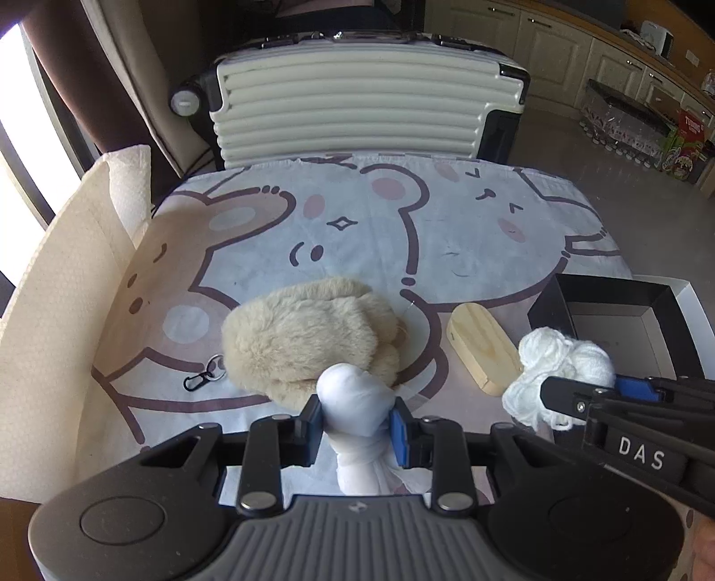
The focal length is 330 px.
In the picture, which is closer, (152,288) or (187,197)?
(152,288)

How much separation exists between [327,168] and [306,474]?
40.5 cm

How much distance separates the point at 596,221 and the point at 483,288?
0.294 meters

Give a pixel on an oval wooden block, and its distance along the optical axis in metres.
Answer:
[483,353], 0.283 metres

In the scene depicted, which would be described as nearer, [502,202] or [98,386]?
[98,386]

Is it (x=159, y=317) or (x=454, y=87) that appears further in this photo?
(x=454, y=87)

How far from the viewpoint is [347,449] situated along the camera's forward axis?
5.46 inches

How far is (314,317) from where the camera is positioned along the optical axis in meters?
0.249

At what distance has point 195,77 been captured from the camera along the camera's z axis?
1.123 ft

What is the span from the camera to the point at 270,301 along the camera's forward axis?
0.262 metres

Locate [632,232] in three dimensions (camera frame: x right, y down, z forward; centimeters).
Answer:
(78.0, -26.9, 67.5)

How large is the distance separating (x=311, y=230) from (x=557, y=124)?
128.1cm

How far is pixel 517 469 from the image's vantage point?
70mm

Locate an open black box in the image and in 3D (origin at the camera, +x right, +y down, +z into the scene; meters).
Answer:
(626, 322), at (0.339, -0.006, 0.319)

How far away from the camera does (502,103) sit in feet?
1.259

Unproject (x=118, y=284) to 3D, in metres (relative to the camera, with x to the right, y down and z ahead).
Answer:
(-0.332, -0.060, 0.376)

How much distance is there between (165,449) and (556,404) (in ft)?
0.585

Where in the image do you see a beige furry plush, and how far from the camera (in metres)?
(309, 335), 0.242 metres

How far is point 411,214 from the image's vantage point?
0.408 metres

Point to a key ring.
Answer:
[203, 376]

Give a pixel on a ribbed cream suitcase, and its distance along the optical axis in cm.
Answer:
(358, 103), 40.0 cm

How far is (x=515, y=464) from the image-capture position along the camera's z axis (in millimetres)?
72
